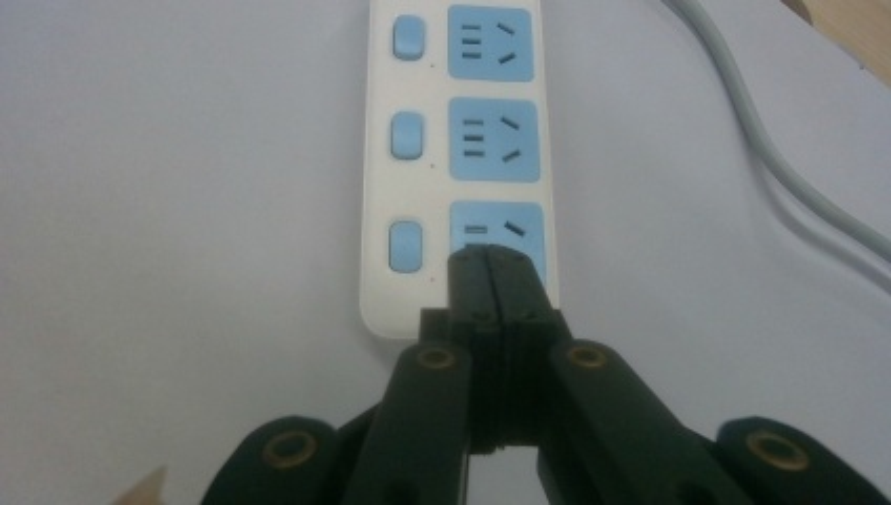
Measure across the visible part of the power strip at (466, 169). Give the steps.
True size ≈ 7.0 cm
Opposite edges: (364, 169), (549, 169)
Size in pixels = 549 - 364 = 185 px
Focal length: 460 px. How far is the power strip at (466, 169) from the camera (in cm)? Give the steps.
Depth = focal length * true size / size in pixels = 460 * 7.0 / 185 = 17.4 cm
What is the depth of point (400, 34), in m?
0.181
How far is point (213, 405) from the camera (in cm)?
17.1
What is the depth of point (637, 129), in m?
0.215
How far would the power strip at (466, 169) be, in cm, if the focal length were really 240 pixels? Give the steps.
Depth = focal length * true size / size in pixels = 240 * 7.0 / 185 = 9.1 cm
